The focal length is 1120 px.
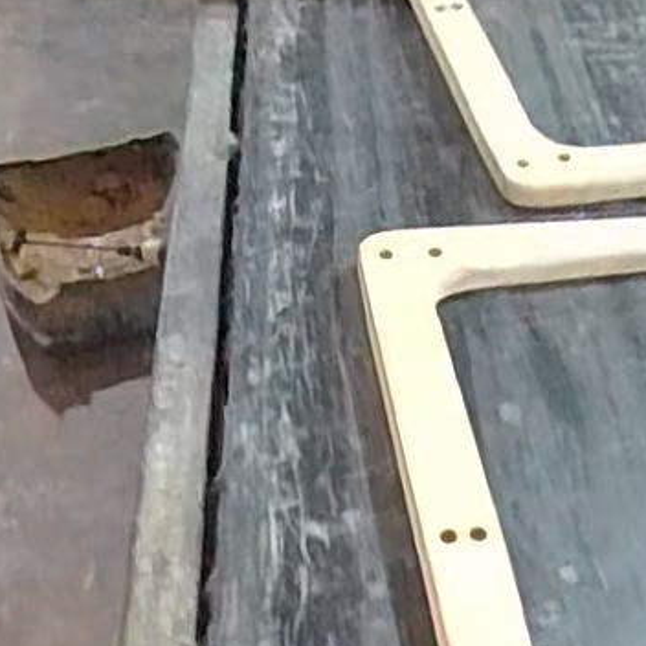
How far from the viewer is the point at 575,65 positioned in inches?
47.04

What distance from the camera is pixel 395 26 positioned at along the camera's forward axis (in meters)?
1.260

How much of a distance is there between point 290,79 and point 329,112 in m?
0.070

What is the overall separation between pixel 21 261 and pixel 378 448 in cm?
120.9

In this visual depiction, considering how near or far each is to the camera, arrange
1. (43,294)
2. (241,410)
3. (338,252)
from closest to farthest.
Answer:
(241,410) → (338,252) → (43,294)

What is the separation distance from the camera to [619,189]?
995 mm

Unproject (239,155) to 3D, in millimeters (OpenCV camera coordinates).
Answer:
(-77, -155, 1033)

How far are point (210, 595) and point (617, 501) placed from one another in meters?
0.281

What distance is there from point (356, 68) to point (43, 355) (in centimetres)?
83.7

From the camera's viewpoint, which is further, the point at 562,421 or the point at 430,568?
the point at 562,421

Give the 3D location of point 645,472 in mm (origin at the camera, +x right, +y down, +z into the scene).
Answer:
(227, 105, 790)

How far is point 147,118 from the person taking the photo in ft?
7.161

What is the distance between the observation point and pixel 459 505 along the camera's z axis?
724 mm

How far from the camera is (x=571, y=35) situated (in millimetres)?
1241

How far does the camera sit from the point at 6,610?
148.7cm

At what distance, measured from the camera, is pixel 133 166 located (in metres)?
2.071

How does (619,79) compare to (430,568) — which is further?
(619,79)

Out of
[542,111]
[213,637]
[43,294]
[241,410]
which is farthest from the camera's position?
[43,294]

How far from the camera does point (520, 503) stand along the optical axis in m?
0.764

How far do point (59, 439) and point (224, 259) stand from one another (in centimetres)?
84.8

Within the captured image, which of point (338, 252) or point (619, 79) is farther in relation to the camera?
point (619, 79)

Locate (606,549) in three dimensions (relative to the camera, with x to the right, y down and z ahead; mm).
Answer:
(186, 149, 741)

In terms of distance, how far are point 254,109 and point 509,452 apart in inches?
18.45
